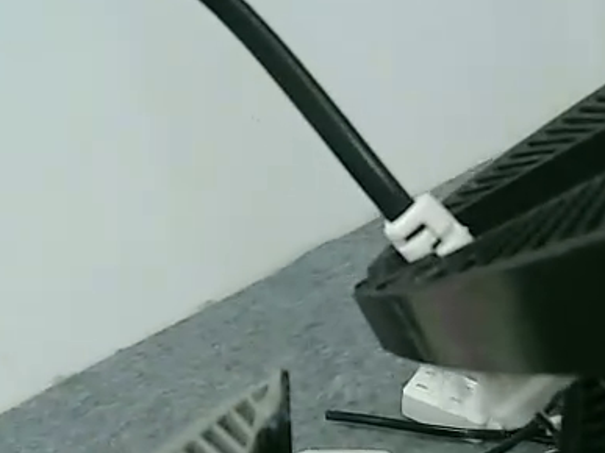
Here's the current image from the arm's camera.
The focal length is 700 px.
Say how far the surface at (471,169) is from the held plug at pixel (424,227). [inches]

Between the surface at (471,169) and the held plug at pixel (424,227), the distance is 23.5 inches.

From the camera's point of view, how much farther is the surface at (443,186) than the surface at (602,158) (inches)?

The depth gap between the surface at (602,158) and the farther surface at (443,186) is 21.6 inches.

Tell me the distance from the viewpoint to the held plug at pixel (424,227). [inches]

Relative to the camera, the held plug at pixel (424,227) sits at a depth of 4.8 inches.

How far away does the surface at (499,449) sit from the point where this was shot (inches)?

Relative to the camera, the surface at (499,449) sits at a depth of 13.6 inches.

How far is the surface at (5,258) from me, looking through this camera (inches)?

The range from the camera to the surface at (5,258) is 19.1 inches.

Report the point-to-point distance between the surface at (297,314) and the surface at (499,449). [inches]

The segment joining the surface at (297,314) and the surface at (499,449) has a length of 8.4 inches.

